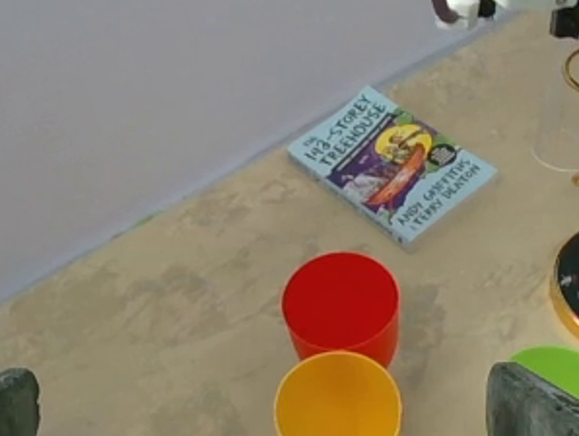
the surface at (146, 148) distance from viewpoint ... 80 centimeters
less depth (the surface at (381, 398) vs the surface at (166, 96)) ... the surface at (381, 398)
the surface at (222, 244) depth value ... 80 centimeters
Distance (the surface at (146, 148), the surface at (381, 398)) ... 42 centimeters
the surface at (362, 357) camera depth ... 49 centimeters
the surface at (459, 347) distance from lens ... 68 centimeters
